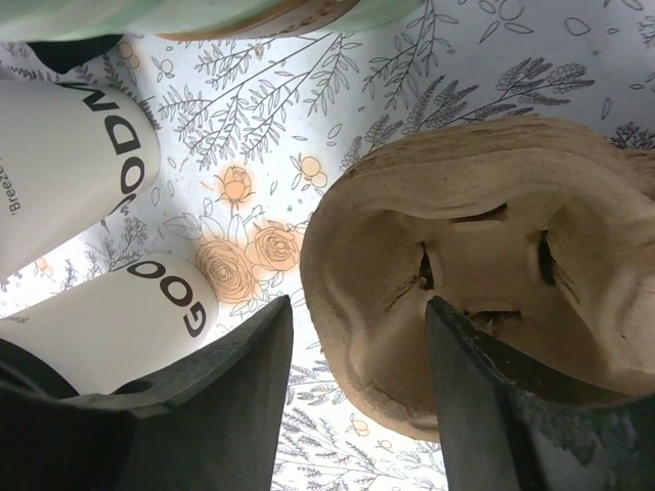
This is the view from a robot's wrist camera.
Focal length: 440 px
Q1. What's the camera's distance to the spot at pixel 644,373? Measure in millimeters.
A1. It's 118 millimeters away.

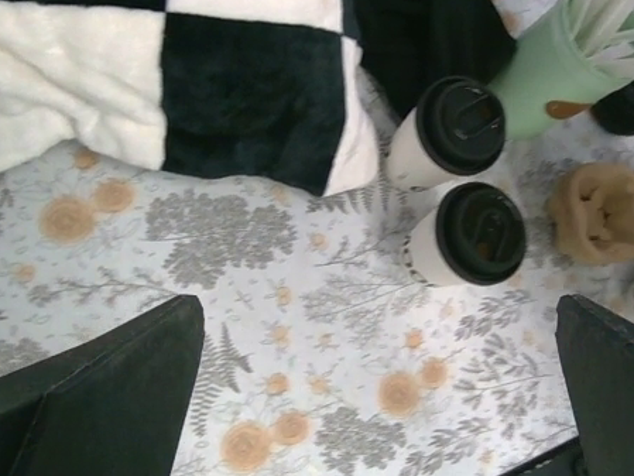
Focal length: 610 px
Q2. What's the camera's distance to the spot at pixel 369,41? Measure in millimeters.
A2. It's 608 millimeters away.

